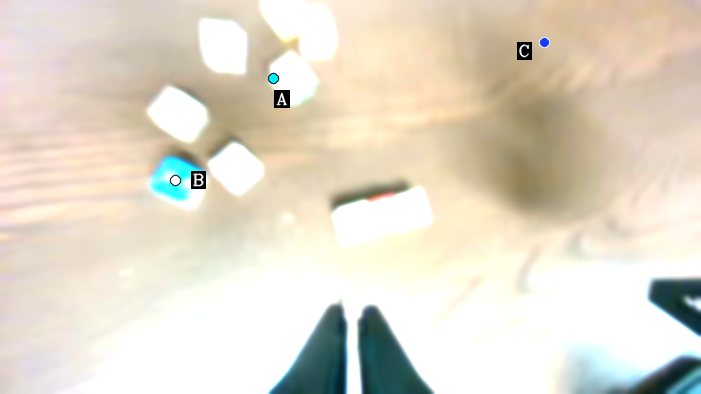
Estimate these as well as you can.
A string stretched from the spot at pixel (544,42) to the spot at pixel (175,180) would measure 505 millimeters.
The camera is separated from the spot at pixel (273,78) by 358 millimeters.
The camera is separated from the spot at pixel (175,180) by 304 millimeters.
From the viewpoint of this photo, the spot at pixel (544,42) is 495 millimeters away.
